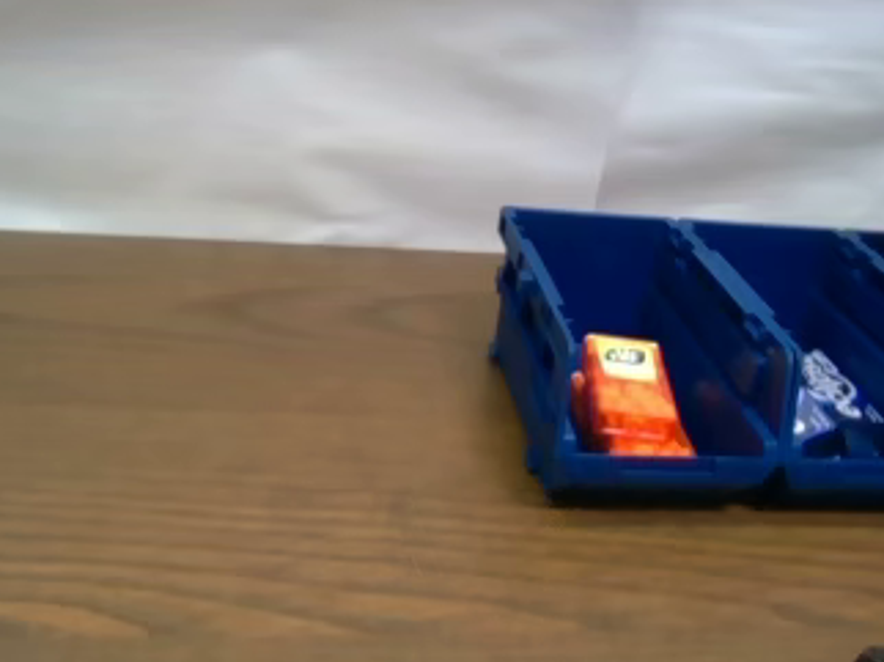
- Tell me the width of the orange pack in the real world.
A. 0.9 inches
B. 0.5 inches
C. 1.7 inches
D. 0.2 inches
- C
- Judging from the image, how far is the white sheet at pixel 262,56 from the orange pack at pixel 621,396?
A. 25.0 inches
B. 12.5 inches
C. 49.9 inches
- B
